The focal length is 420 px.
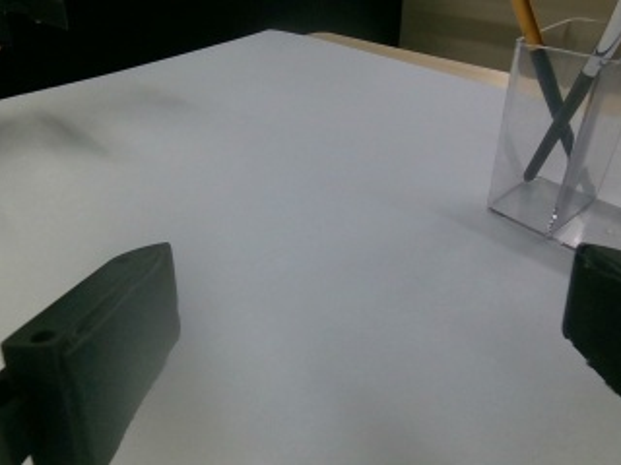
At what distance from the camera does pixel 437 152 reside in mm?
323

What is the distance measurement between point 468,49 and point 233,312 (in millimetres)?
1673

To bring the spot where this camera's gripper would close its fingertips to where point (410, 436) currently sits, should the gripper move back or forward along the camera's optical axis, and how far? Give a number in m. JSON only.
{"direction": "forward", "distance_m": 0.043}

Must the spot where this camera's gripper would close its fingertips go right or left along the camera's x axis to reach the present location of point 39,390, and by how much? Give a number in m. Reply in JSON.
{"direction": "left", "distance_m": 0.052}

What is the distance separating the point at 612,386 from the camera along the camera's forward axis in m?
0.078

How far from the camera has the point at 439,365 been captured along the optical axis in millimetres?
177

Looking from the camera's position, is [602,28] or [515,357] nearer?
[515,357]

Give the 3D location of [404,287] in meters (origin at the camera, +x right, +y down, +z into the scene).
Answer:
(0.048, 0.028, 0.214)

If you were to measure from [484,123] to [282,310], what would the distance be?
256 millimetres

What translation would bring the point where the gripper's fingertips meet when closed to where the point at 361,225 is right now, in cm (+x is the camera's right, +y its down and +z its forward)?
(1.7, -1.1, 14.7)

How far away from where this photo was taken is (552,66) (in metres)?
0.189

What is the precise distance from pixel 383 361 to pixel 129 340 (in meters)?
0.130

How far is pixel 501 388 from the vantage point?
165mm

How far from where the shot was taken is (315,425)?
16.2 cm

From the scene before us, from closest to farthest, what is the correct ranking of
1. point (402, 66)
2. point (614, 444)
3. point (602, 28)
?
point (614, 444)
point (602, 28)
point (402, 66)

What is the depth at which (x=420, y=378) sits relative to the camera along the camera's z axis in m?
0.173

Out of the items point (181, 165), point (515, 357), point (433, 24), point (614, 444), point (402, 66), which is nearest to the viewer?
point (614, 444)

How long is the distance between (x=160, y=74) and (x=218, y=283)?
0.409 meters

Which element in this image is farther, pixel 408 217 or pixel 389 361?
pixel 408 217

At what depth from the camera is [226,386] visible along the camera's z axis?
7.09 inches

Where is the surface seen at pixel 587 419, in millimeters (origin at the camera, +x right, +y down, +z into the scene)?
(103, 70, 151)

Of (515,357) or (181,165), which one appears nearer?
(515,357)

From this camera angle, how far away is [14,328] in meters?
0.220

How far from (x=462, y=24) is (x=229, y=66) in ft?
4.380

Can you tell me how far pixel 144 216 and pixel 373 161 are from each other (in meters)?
0.167

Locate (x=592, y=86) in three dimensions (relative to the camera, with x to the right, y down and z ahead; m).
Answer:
(0.125, -0.065, 0.178)

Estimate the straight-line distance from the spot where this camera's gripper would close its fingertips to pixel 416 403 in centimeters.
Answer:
8.5
